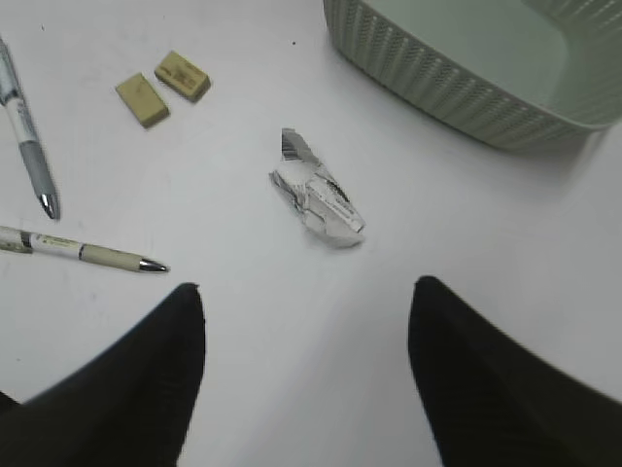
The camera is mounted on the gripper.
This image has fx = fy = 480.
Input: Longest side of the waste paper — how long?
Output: 8.3 centimeters
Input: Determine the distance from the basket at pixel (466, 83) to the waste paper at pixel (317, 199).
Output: 12.3 centimeters
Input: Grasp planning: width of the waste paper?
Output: 3.5 centimeters
